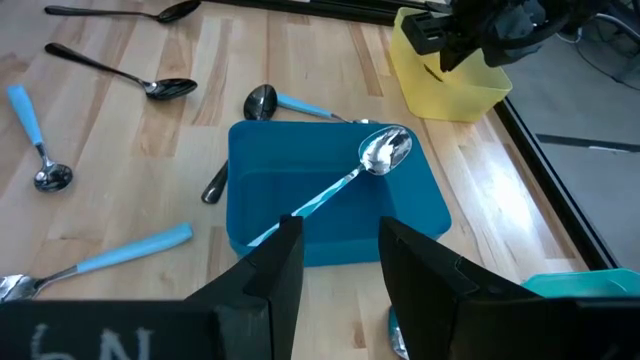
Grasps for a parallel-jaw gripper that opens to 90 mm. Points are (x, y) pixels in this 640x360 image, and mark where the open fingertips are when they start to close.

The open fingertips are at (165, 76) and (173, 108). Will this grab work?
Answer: Yes

